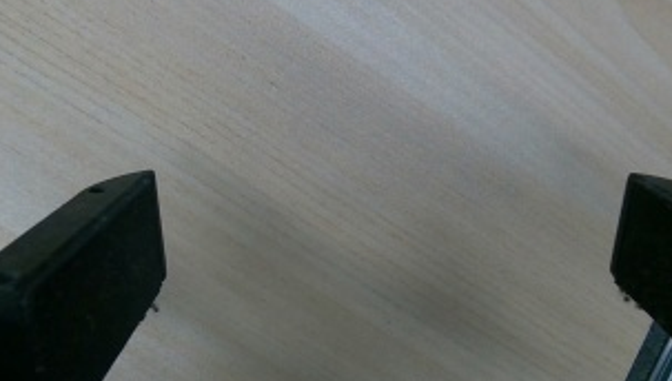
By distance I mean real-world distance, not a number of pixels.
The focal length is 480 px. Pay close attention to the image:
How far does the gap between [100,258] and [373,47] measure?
0.283ft

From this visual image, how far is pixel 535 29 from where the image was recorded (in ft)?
0.439

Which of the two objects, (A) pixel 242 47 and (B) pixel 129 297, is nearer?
(B) pixel 129 297

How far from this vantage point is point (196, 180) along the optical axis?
121mm

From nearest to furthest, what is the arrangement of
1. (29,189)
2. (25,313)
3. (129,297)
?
(25,313), (129,297), (29,189)

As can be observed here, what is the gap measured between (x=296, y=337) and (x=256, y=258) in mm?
22

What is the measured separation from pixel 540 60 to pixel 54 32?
5.06 inches

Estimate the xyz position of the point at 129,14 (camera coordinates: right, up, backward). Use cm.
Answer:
(-5.2, 4.5, -11.9)

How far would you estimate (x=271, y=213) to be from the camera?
0.123 metres

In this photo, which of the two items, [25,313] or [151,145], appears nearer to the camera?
[25,313]

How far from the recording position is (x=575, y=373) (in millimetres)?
134

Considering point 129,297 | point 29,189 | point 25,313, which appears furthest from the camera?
point 29,189

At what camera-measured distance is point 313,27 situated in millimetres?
125

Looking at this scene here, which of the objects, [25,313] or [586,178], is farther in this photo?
[586,178]

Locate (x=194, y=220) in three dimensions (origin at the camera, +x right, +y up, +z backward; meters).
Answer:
(-0.035, -0.007, -0.121)

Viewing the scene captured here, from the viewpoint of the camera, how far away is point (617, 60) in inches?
5.40

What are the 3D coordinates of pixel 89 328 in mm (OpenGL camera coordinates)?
(-35, -20, -70)

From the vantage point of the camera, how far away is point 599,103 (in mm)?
136

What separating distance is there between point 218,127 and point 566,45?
0.101 m

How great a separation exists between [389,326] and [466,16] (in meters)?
0.087

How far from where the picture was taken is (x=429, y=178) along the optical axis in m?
0.129

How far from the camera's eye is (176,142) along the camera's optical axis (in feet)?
0.395

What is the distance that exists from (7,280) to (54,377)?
0.014 meters
